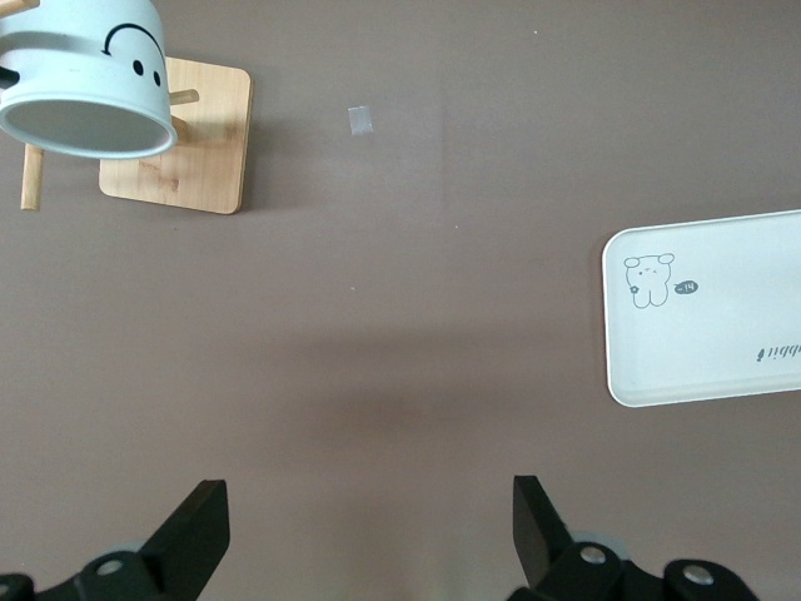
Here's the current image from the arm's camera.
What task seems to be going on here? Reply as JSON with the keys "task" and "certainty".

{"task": "possibly taking the cup off the wooden rack and placing it on the tray", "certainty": "low"}

Current distance from fingertips to the cup seen at column 88, row 75? No need to be exact. Answer in a sentence.

Right now, the cup seen at column 88, row 75 is 273 mm from the gripper tips.

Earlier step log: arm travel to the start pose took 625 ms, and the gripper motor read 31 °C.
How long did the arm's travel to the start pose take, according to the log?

625 ms

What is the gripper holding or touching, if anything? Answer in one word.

Nothing

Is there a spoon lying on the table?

No, there isn't.

